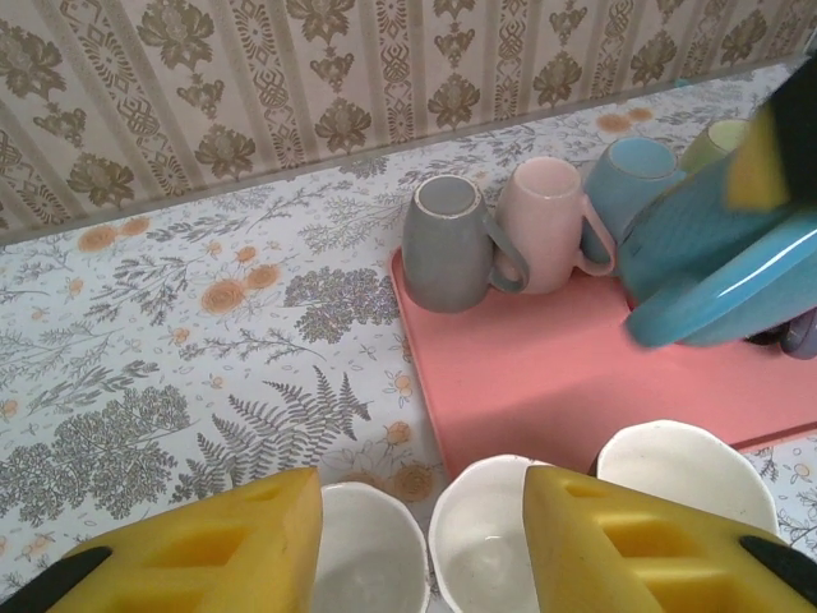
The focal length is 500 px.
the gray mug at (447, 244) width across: 3.3 inches
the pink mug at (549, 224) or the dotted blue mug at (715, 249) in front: the dotted blue mug
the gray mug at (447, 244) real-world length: 4.6 inches
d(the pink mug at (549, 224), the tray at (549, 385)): 5.0 inches
